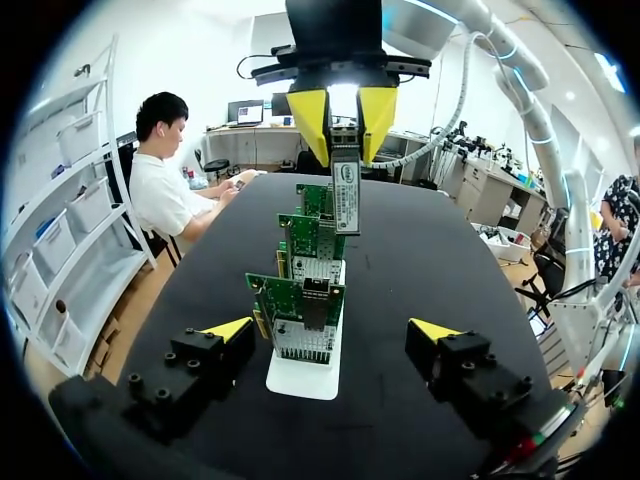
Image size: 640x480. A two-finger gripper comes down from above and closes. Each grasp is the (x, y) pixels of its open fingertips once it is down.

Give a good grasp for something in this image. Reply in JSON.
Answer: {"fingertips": [[241, 301], [352, 305]]}

